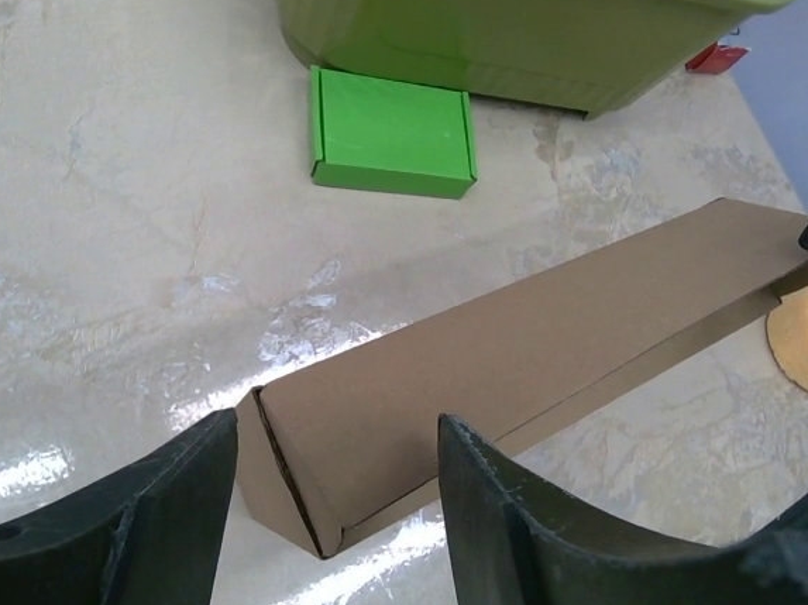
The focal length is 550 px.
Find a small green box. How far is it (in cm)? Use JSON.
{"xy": [387, 137], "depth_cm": 41.2}
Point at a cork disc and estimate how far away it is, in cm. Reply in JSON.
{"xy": [787, 322], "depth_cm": 50.7}
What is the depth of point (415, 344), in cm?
19.3
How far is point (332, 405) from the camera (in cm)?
17.2
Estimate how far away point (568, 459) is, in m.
0.42
